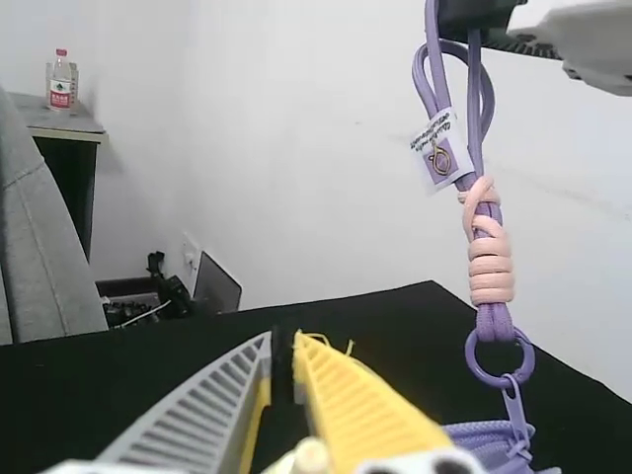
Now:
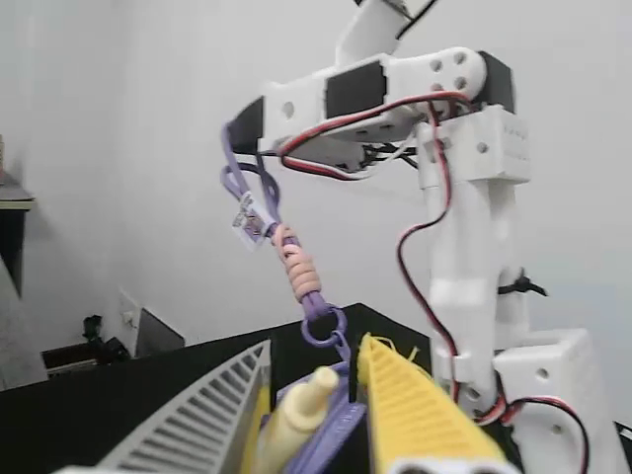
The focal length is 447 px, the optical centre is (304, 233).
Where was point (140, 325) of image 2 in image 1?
[200, 267]
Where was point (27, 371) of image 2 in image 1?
[84, 312]
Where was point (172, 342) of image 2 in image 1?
[229, 289]
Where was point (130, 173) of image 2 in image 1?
[199, 112]
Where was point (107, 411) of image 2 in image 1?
[158, 375]
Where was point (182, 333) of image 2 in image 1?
[239, 282]
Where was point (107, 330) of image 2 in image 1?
[169, 267]
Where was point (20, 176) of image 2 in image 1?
[92, 107]
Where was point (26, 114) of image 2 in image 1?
[99, 43]
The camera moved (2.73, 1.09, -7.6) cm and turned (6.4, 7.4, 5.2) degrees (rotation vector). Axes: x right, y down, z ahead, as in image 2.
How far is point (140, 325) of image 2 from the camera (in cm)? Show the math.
Same point in image 1: (200, 267)
Lens distortion: small
Without the rotation = (200, 267) rotated by (-6.4, -7.4, -5.2) degrees = (141, 333)
Parallax in y = 333 - 325 = 8 px, too small to triangulate
Depth ~ 154.5 cm
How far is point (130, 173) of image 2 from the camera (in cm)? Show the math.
Same point in image 1: (199, 112)
Lens distortion: small
Without the rotation = (199, 112) rotated by (-6.4, -7.4, -5.2) degrees = (130, 173)
Parallax in x = 130 - 130 = 0 px, too small to triangulate
Depth ~ 157.3 cm
